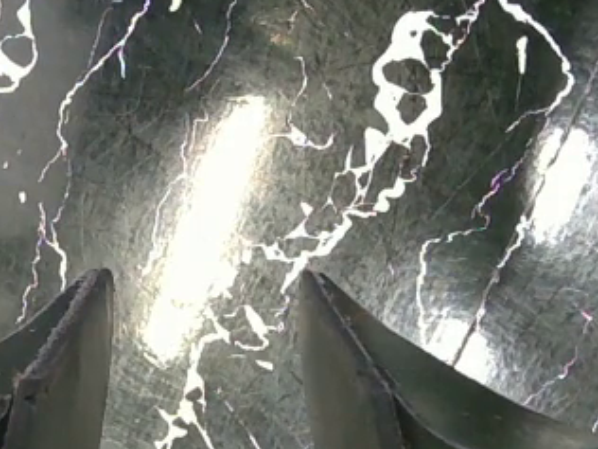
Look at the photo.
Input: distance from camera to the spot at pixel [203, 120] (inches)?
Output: approximately 10.7 in
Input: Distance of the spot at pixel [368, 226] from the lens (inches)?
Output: approximately 10.3 in
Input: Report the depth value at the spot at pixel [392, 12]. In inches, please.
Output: approximately 9.8 in
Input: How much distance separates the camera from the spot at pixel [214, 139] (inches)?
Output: approximately 10.7 in
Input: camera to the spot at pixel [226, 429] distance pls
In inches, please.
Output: approximately 11.4 in
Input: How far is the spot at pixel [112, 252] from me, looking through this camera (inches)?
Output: approximately 11.4 in
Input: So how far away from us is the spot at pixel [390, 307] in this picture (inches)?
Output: approximately 10.5 in
